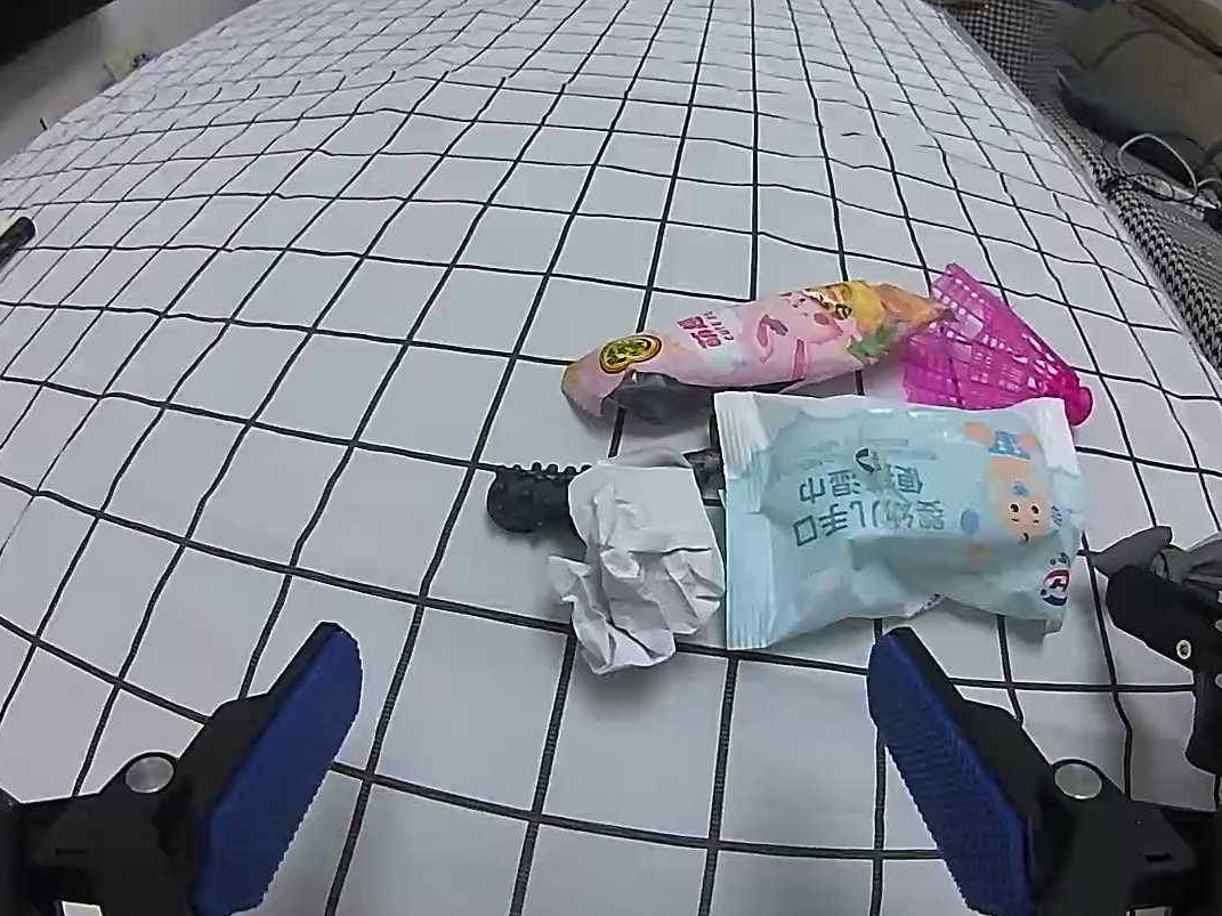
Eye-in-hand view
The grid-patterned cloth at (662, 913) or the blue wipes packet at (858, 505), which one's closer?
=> The grid-patterned cloth is closer to the camera.
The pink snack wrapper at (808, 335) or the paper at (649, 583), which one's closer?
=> The paper is closer to the camera.
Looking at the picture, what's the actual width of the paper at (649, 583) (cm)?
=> 3.7 centimeters or so.
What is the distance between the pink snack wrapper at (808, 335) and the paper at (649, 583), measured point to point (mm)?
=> Approximately 106 millimeters.
